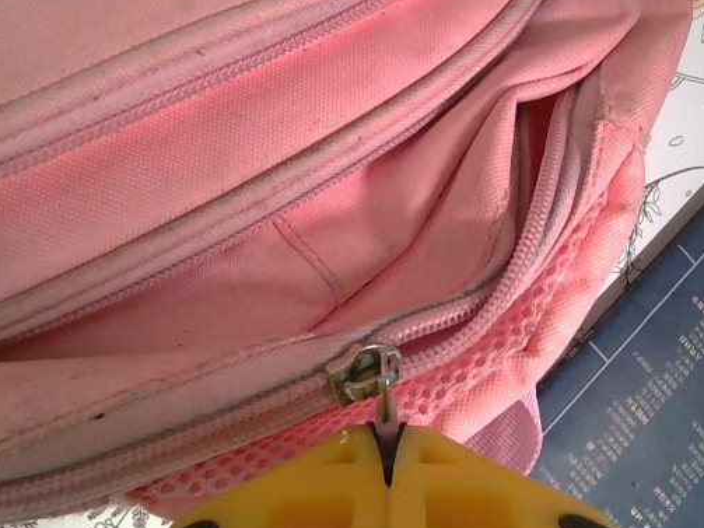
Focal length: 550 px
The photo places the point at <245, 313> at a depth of 4.6 inches.
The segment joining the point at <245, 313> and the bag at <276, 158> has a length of 1.3 inches.
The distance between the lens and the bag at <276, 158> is 4.4 inches.
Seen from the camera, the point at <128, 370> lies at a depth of 3.9 inches.
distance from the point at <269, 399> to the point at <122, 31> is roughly 2.9 inches
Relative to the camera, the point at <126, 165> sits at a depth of 4.1 inches.
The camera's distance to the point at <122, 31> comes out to 4.0 inches.
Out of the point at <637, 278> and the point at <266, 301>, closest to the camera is the point at <266, 301>.
